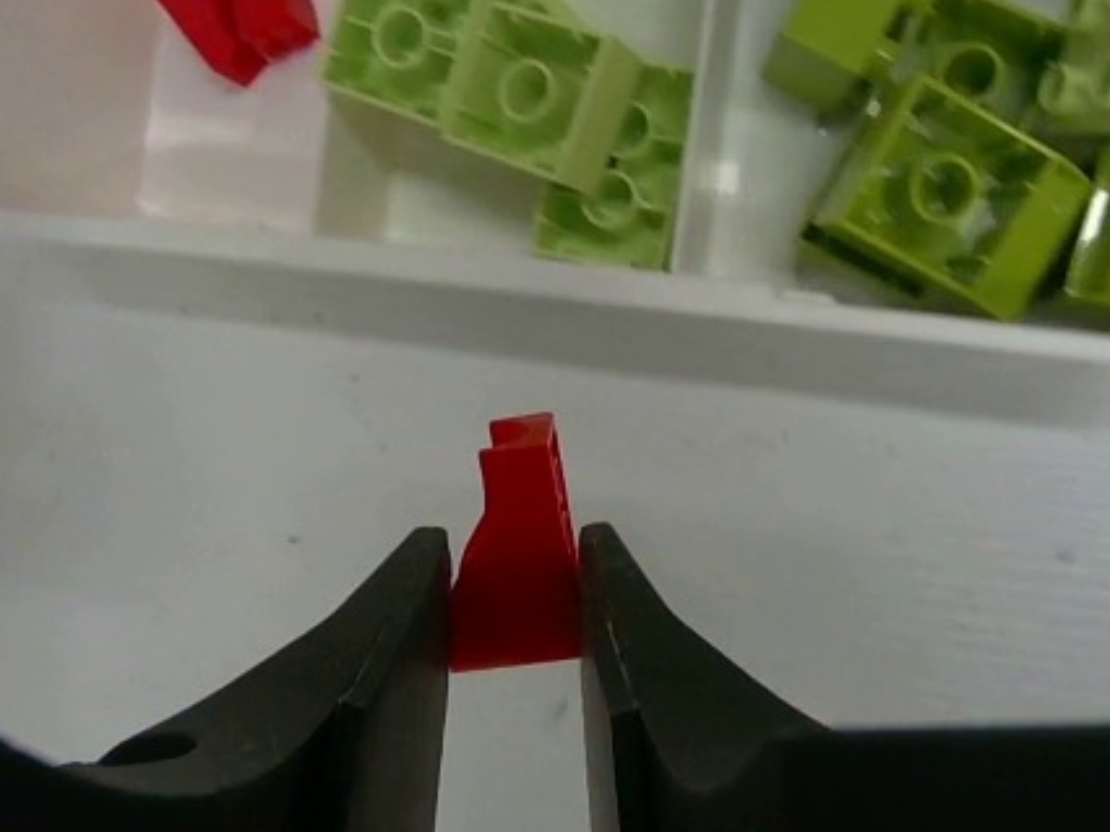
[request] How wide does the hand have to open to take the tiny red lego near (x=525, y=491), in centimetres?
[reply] ~1.5 centimetres
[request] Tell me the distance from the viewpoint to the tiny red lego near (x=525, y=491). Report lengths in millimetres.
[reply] ~142 millimetres
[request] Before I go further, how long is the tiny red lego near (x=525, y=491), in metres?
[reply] ~0.034 metres
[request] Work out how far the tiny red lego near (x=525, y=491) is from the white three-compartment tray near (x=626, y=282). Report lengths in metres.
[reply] ~0.068 metres
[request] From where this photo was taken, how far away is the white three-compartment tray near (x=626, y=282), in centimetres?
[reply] ~19.7 centimetres
